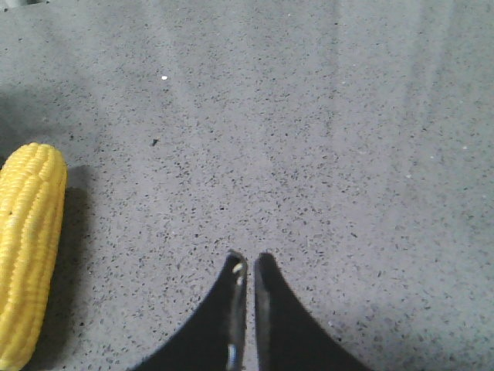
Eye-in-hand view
Q1. How far left or right of the fingertips is the yellow corn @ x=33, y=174?
(A) 0.142 metres right (B) 0.142 metres left
A1. B

Q2. What's the approach distance from the fingertips to the yellow corn?
(A) 0.141 metres (B) 0.066 metres
A2. A

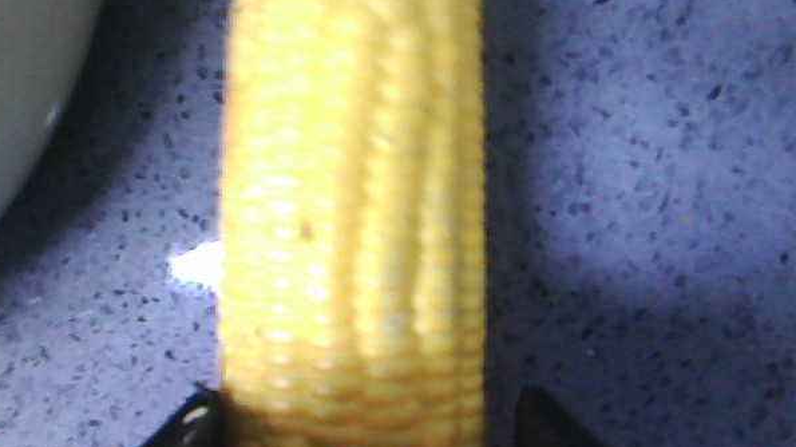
Q3. How far left or right of the fingertips is the yellow corn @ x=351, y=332 in m?
A3. 0.004 metres left.

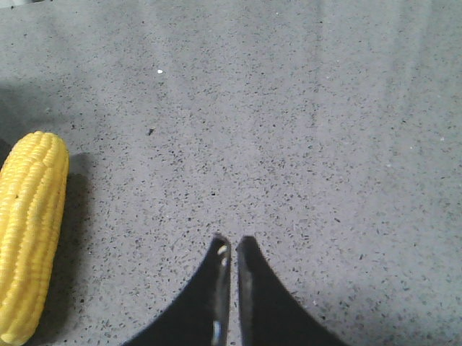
Q4. How far left or right of the fingertips is the yellow corn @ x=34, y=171?
(A) 0.136 metres right (B) 0.136 metres left
A4. B

